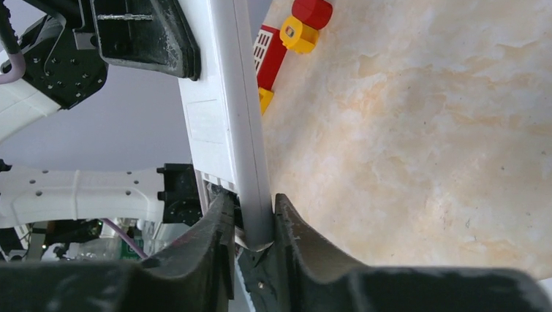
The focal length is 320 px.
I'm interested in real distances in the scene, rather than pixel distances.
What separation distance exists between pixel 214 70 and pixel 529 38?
0.827 ft

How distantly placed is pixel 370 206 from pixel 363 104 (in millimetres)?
117

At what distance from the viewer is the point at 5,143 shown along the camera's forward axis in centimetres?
61.7

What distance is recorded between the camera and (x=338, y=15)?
0.436m

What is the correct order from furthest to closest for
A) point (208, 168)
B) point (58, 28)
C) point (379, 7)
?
point (379, 7), point (58, 28), point (208, 168)

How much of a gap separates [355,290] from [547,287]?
0.823 ft

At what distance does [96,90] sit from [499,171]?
0.343 meters

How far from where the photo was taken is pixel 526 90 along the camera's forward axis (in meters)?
0.238

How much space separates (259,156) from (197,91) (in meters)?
0.042

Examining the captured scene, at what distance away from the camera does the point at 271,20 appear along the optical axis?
59.6 centimetres

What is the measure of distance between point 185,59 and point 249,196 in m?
0.061

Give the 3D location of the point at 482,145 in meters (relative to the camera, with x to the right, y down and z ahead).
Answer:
(0.164, -0.009, 0.256)

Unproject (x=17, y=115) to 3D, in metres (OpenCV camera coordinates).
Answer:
(-0.241, -0.037, 0.282)

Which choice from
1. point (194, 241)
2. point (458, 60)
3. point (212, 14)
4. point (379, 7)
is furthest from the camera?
point (379, 7)

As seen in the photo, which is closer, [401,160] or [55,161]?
[401,160]

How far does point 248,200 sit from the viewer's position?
128 mm

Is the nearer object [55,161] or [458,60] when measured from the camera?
[458,60]

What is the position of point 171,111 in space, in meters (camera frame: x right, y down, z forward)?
(-0.242, -0.103, 0.721)

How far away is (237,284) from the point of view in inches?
20.29

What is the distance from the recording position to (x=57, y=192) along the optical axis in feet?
1.250

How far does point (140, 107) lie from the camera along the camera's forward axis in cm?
68.8

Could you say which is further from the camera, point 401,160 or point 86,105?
point 86,105

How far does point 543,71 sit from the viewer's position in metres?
0.232
